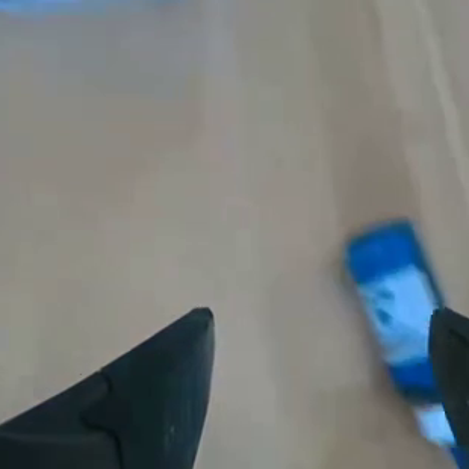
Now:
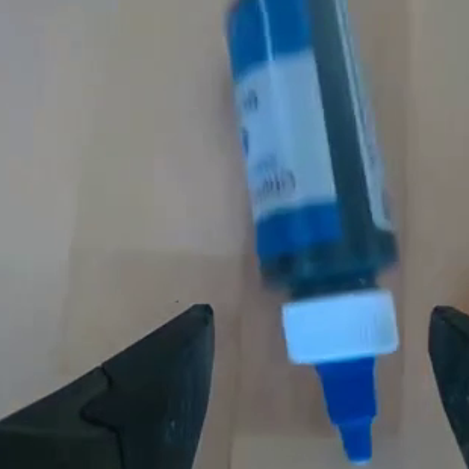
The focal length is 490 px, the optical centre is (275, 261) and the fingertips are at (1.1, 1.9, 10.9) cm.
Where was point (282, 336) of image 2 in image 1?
[418, 432]
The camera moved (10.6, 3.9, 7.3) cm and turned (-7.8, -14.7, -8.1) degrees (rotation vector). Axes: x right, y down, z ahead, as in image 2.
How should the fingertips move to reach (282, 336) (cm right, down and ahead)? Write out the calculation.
In image 1: (418, 432)
Lens distortion: small
Corrected for the turn = (418, 432) rotated by (7.8, 14.7, 8.1) degrees = (535, 403)
Shift in x = 535 - 282 = 253 px
Pixels from centre = 535 - 275 = 260 px
Depth = (focal length * move right - pixels from centre * move ahead) / shift = (490 * 10.6 - 260 * 7.3) / 253 = (5194 - 1898) / 253 = 3296 / 253 = 13.0 cm
Right of the camera = (x - centre x) * depth / focal length = (282 - 275) * 13.0 / 490 = 0.2 cm
Down from the camera = (y - centre y) * depth / focal length = (336 - 261) * 13.0 / 490 = 2.0 cm
Offset = (right, down, depth) - fingertips = (0.2, 2.0, 13.0) - (1.1, 1.9, 10.9) = (-0.9, 0.1, 2.1) cm
Would the fingertips close on that exact spot? no
